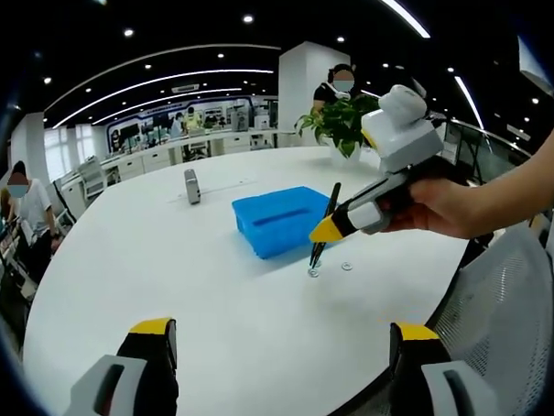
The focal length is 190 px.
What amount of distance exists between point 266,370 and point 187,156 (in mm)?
4888

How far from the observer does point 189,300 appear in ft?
0.693

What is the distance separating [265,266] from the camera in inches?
10.65

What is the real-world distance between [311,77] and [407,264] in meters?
2.976

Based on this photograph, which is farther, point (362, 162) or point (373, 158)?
point (373, 158)

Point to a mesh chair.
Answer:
(512,294)

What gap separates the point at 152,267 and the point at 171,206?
24.1 centimetres

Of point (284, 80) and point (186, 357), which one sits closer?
point (186, 357)

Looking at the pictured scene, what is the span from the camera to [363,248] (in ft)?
0.977

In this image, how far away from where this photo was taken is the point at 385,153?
0.147 meters

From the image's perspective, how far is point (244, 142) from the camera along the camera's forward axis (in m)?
2.582

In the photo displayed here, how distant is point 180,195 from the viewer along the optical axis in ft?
1.759

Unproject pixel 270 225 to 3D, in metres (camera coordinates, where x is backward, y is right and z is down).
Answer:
(-0.362, -0.012, 0.034)

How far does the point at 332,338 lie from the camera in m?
0.164

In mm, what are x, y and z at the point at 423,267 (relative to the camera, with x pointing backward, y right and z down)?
(-244, 245, 92)

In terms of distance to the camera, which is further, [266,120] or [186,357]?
[266,120]

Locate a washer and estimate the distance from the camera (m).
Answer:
(313, 272), 0.256 m

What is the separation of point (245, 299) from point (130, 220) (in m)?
0.414

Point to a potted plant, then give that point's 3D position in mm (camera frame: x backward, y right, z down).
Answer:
[341,124], at (-653, 236, -321)

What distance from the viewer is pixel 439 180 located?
0.435 feet
